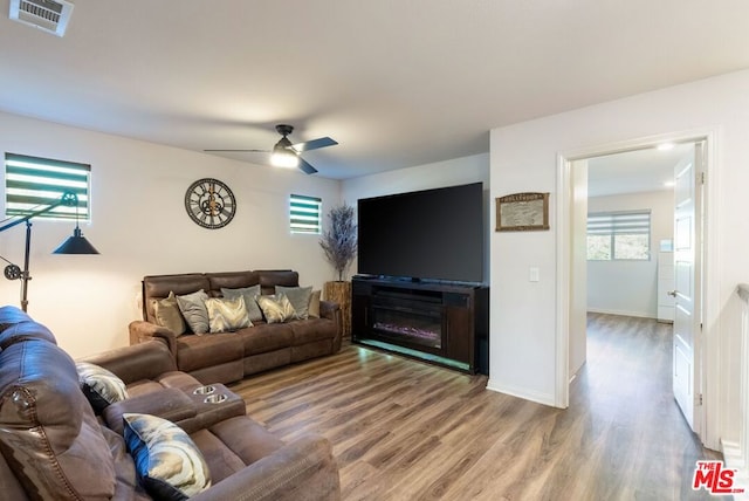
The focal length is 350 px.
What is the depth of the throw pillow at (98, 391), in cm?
180.7
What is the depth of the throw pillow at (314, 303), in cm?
461.7
